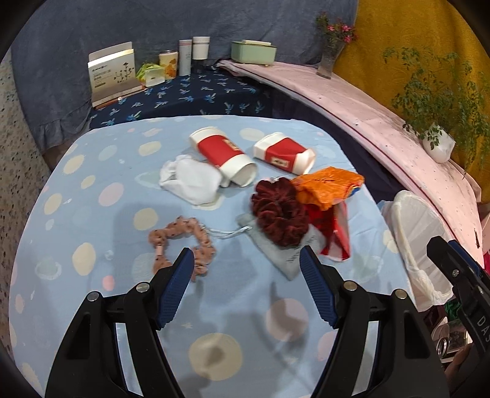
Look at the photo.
Would the dark red velvet scrunchie at pixel 280,211 go between two walls 30 mm apart? Reply YES or NO.

NO.

Camera distance of the grey drawstring pouch at pixel 276,251? Report lengths in mm.

208 mm.

how far away is the table at pixel 92,190 from the dark red velvet scrunchie at pixel 280,211
Report lengths in mm.

291 mm.

